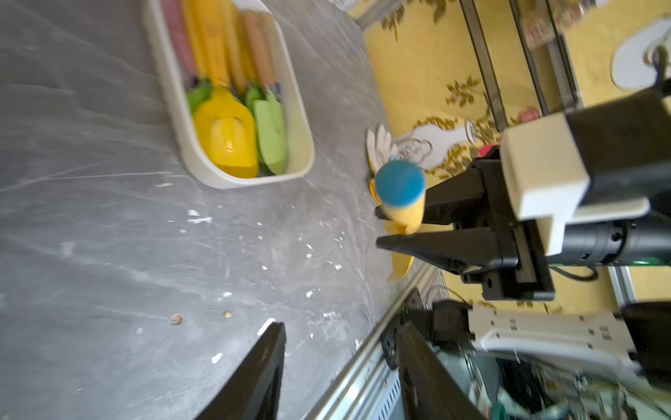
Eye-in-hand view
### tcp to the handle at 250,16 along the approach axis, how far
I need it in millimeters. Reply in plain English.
It's 283 millimeters.

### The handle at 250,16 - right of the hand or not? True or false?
False.

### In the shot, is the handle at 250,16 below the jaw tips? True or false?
False.

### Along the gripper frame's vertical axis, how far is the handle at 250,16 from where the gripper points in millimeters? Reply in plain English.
149 millimeters up relative to the gripper axis.

